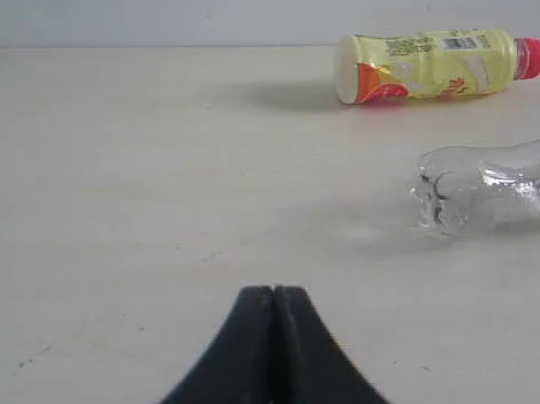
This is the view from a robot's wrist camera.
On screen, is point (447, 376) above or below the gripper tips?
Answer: below
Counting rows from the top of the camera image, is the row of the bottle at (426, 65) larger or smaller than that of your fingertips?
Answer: smaller
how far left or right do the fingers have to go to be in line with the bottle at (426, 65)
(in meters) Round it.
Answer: right 0.14 m
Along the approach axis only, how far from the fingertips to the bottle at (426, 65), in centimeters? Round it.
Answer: 42 cm
